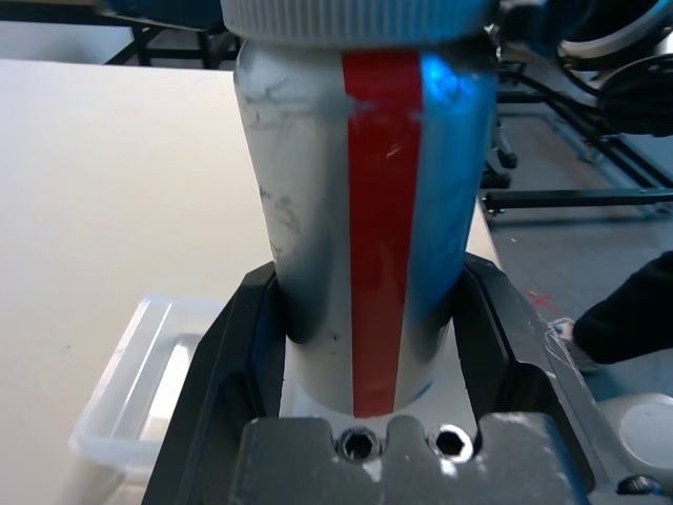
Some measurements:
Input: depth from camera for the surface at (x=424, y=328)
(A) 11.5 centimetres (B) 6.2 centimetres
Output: (A)
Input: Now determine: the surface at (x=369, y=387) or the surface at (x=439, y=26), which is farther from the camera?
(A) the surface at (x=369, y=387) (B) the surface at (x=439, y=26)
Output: (A)
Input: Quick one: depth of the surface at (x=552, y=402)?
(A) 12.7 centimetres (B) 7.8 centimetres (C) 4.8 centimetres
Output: (B)
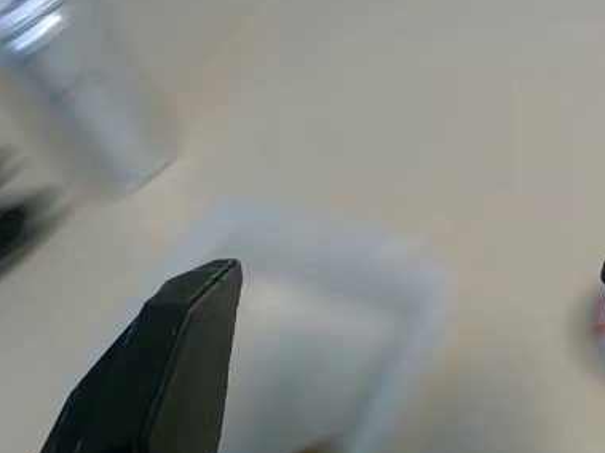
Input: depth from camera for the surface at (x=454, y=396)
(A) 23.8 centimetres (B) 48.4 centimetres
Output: (A)
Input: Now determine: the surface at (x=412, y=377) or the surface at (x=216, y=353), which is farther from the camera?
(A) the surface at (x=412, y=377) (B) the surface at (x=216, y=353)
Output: (A)
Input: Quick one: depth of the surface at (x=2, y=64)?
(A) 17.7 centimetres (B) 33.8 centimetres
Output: (B)
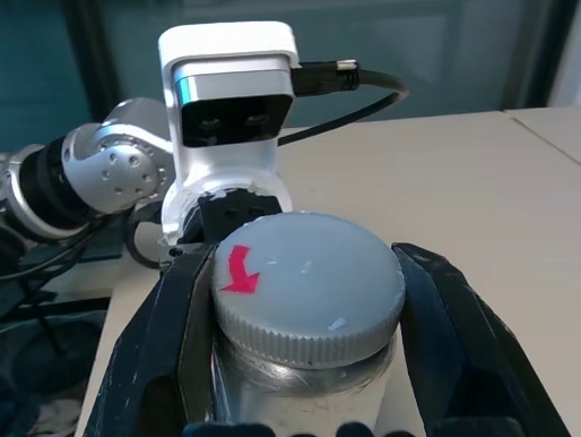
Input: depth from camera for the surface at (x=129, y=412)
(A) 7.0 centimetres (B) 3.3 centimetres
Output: (A)
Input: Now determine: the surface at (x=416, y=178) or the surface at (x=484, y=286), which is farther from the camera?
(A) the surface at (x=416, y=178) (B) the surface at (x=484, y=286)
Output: (A)
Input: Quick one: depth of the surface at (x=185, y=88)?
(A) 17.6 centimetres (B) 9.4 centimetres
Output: (A)
